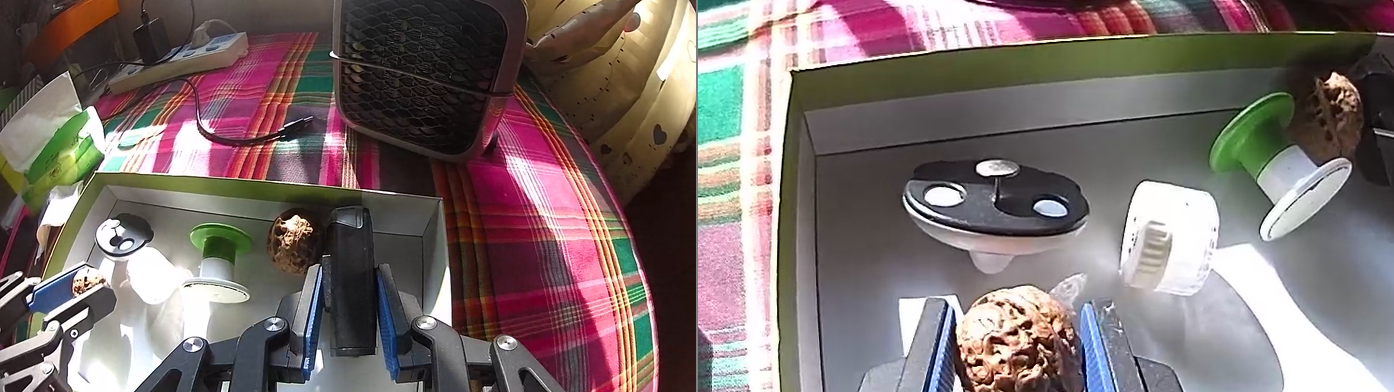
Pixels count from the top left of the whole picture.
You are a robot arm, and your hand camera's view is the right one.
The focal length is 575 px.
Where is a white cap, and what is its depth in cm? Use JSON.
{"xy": [1169, 237], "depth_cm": 12.9}
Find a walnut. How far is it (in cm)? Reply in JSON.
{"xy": [1018, 361], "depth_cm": 10.8}
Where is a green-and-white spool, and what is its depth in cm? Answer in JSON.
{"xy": [1278, 158], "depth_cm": 15.0}
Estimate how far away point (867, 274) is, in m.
0.143
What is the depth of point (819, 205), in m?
0.155
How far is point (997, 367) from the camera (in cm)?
10.7
